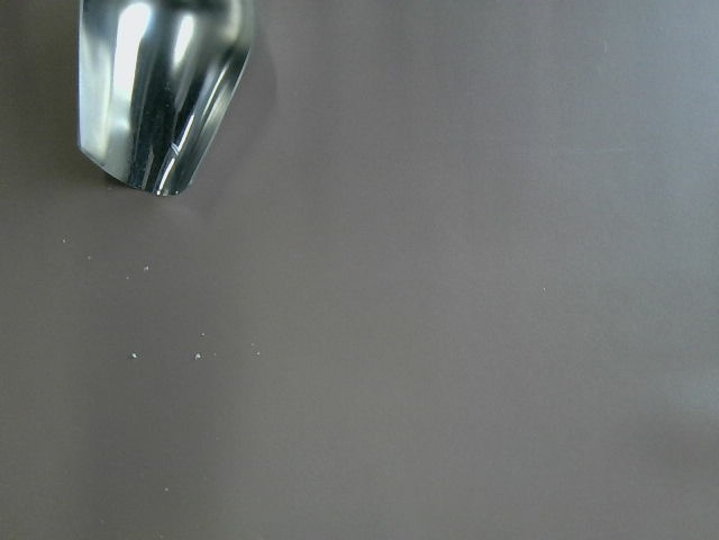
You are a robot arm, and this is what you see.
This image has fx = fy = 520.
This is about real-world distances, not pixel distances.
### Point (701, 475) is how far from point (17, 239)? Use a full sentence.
Measured point to point, point (17, 239) and point (701, 475) are 0.458 metres apart.

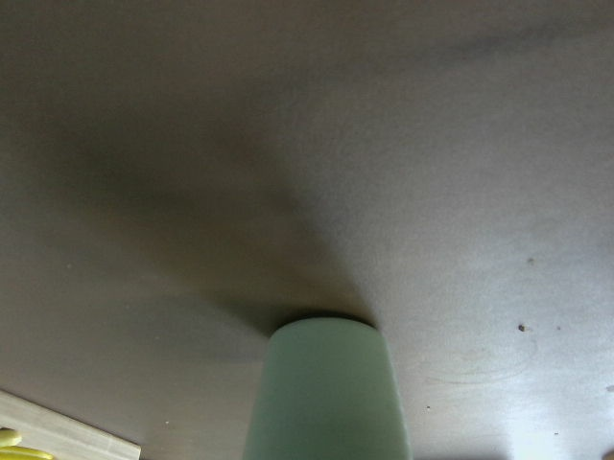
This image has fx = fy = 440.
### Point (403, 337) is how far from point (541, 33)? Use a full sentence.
Measured point to point, point (541, 33) and point (403, 337) are 0.153 metres apart.

